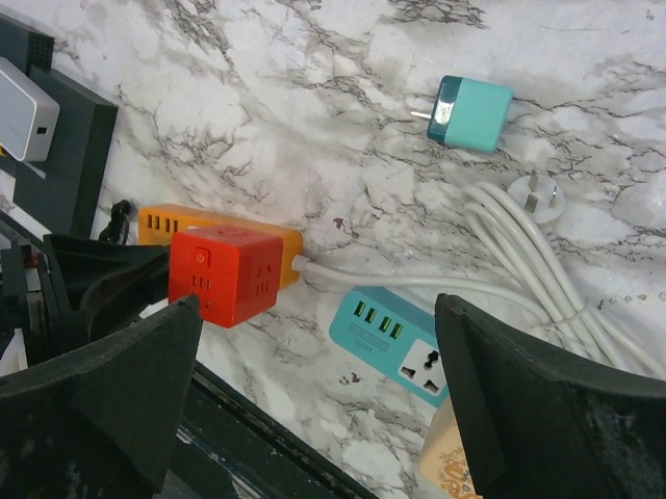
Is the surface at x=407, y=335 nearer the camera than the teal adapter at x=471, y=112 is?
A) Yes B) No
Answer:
B
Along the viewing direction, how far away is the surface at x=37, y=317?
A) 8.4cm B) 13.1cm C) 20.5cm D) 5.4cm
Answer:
C
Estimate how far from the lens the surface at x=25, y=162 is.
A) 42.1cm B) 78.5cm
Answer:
A
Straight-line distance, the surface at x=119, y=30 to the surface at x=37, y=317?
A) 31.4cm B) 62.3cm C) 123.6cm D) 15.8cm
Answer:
A
